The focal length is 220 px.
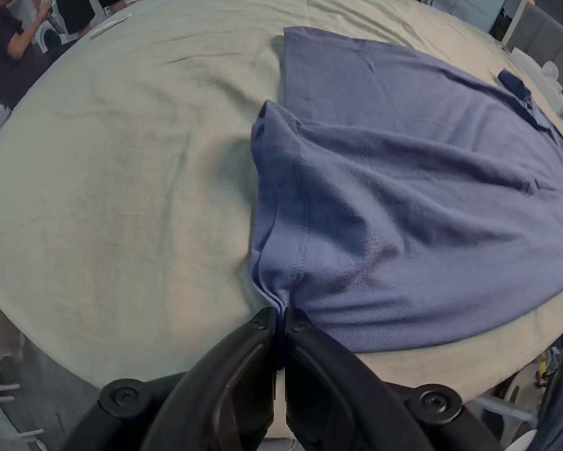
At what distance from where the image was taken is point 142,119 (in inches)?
6.22

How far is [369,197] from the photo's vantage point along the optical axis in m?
0.119

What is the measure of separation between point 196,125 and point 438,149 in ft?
0.618

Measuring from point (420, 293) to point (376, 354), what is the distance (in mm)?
43

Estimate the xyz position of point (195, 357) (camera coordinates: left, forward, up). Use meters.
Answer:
(0.046, 0.098, -0.070)

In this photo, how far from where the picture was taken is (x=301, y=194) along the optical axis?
11.9 cm

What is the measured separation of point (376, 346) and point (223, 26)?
407mm

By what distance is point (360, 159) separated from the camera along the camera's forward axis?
0.449 ft

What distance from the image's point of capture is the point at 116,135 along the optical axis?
15.4 centimetres

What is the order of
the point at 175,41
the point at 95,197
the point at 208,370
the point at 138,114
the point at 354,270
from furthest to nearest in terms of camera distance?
the point at 175,41
the point at 138,114
the point at 95,197
the point at 354,270
the point at 208,370

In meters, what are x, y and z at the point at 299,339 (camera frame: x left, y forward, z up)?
(-0.007, 0.077, -0.043)

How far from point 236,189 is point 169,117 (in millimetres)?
99

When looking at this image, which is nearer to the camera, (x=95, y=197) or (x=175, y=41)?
(x=95, y=197)

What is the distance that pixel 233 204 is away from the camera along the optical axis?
128 mm

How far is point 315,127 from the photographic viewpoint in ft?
0.458

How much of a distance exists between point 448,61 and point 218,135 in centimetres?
38.4

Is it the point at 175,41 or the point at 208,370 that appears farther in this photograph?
the point at 175,41

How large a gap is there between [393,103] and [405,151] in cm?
6.7

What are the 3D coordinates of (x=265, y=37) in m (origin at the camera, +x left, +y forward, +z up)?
(0.022, 0.209, 0.235)

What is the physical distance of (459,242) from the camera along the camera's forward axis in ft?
0.391

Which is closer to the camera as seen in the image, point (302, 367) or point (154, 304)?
point (302, 367)

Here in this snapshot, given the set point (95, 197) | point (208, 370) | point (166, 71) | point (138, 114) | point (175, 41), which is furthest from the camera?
point (175, 41)

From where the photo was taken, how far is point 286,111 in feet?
0.480
